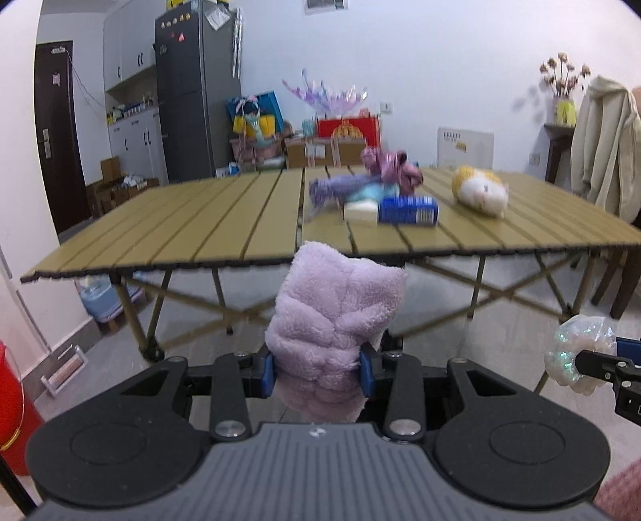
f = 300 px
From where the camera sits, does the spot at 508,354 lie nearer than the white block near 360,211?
no

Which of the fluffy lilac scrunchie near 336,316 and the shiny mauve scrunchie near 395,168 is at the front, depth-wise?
fluffy lilac scrunchie

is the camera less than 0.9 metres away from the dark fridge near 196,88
no

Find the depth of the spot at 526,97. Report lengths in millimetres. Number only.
1542

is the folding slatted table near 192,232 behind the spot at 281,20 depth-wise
no

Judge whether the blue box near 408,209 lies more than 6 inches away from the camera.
yes

